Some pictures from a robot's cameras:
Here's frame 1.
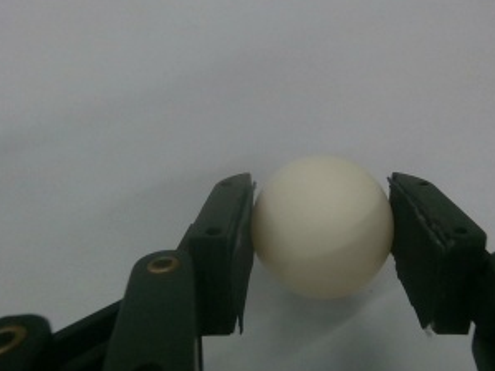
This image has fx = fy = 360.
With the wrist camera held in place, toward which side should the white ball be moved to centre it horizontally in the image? Left.
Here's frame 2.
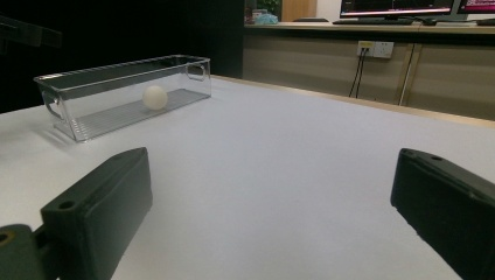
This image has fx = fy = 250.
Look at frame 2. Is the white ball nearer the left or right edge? Left.
